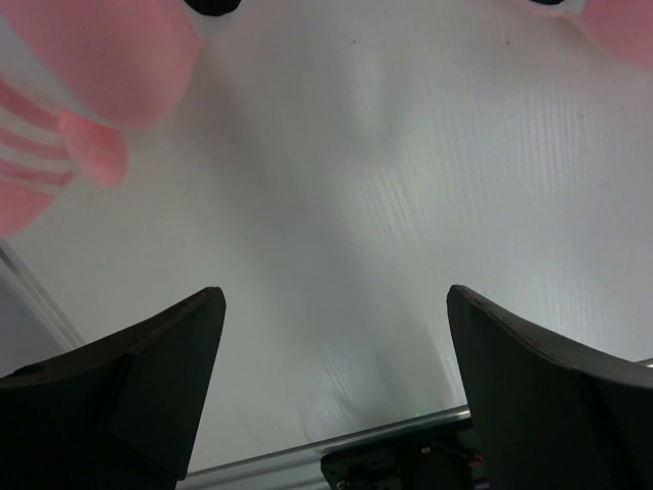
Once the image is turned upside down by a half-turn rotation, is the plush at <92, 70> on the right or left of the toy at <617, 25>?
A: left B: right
B
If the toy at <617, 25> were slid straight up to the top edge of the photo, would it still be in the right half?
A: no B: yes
B
